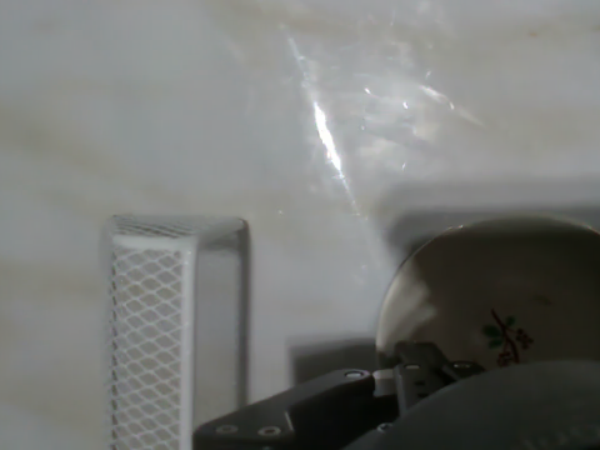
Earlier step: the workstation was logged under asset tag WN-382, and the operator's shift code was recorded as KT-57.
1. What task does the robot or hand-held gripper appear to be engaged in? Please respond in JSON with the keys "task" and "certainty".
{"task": "positioning the gripper near or handling a round dish", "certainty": "low"}
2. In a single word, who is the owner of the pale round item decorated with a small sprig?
Unknown
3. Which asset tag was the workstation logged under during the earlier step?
Asset tag WN-382
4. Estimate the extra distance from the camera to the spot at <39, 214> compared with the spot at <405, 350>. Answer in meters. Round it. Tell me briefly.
That's about 0.09m.
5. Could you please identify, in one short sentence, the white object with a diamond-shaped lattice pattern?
It appears to be a white mesh basket or holder.
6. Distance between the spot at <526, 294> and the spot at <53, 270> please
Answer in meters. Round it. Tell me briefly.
Just about 0.19m.
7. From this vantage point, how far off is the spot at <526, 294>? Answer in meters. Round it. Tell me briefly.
About 0.21m.
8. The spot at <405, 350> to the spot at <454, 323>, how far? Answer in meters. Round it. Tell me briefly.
Roughly 0.06m in a straight line.
